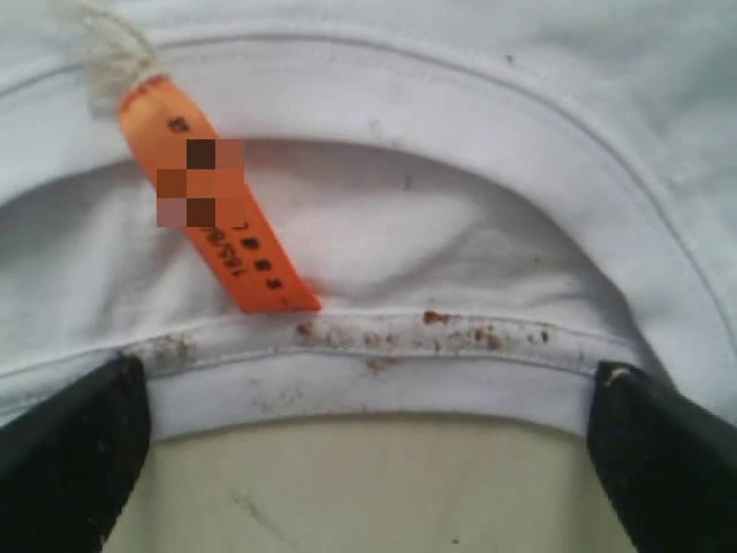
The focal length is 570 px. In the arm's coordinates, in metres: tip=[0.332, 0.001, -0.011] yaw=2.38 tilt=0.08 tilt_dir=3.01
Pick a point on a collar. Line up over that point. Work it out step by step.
Collar: at (380, 369)
Where the gripper would land: (372, 393)
Offset right in the picture: about 0.002 m
Offset up in the picture: about 0.007 m
Picture right, in the arm's axes = (cos(yaw), sin(yaw)) = (cos(2.38), sin(2.38)) = (-0.724, 0.690)
Picture up, in the arm's axes = (-sin(yaw), cos(yaw)) = (-0.690, -0.724)
Move = offset right * picture right + offset up * picture up = 0.002 * (-0.724, 0.690) + 0.007 * (-0.690, -0.724) = (-0.006, -0.004) m
Goal = tip + move = (0.332, 0.001) + (-0.006, -0.004) = (0.326, -0.003) m
Length of the move = sqrt((-0.006)^2 + (-0.004)^2) = 0.007 m
Lined up before the move (within 0.02 m)? 0.007 < 0.02, so yes
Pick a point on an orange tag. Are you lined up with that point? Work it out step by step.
Orange tag: at (213, 202)
Where the gripper would land: (372, 393)
Offset right in the picture: about -0.029 m
Offset up in the picture: about 0.046 m
Picture right, in the arm's axes = (cos(yaw), sin(yaw)) = (cos(2.38), sin(2.38)) = (-0.724, 0.690)
Picture up, in the arm's axes = (-sin(yaw), cos(yaw)) = (-0.690, -0.724)
Move = offset right * picture right + offset up * picture up = -0.029 * (-0.724, 0.690) + 0.046 * (-0.690, -0.724) = (-0.011, -0.053) m
Goal = tip + move = (0.332, 0.001) + (-0.011, -0.053) = (0.321, -0.052) m
Length of the move = sqrt((-0.011)^2 + (-0.053)^2) = 0.054 m
Lined up (within 0.02 m)? 0.054 >= 0.02, so no
